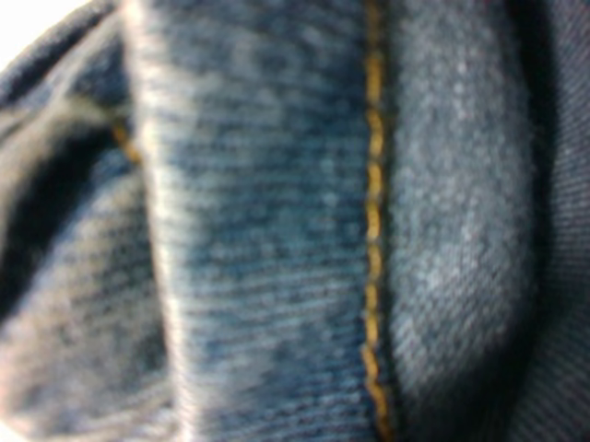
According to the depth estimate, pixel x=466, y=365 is 3.5 inches from the camera.
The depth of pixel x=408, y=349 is 3.4 inches.
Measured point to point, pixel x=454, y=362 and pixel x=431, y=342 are 0.2 inches apart.
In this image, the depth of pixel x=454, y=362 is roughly 3.5 inches.
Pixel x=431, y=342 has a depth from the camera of 3.5 inches.
